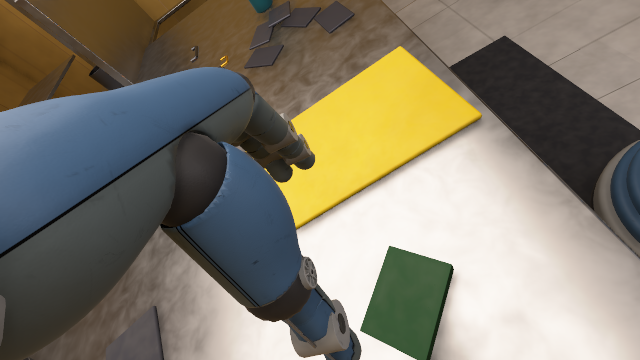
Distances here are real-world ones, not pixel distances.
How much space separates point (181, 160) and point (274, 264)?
0.059m

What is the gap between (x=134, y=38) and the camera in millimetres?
1863

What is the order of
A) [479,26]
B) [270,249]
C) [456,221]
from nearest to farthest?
1. [270,249]
2. [456,221]
3. [479,26]

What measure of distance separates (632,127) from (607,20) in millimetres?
679

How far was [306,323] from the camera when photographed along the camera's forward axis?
0.544 ft

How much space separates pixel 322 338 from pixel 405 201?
0.415 meters

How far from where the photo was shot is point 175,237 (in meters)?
0.115

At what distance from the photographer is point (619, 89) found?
4.289 ft

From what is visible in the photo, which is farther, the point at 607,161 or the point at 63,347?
the point at 607,161

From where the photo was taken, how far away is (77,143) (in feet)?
0.247

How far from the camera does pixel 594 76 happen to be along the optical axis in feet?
4.545

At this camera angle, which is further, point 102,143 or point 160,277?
point 160,277

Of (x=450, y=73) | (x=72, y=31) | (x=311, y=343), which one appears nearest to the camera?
(x=311, y=343)

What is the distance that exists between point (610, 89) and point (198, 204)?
6.088 feet

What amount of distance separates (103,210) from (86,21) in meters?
2.045

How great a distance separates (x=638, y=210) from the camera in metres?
0.889

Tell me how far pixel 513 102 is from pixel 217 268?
1763 millimetres

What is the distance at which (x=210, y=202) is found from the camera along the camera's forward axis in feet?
0.367

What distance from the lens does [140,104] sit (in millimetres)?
100

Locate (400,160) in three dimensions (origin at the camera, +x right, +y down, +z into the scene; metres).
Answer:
(0.159, -0.039, 0.588)

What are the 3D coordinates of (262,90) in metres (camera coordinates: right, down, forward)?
(-0.191, -0.298, 0.989)

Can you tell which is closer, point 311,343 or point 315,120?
point 311,343

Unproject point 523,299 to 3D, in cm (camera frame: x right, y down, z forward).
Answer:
(27.7, 16.3, 40.4)
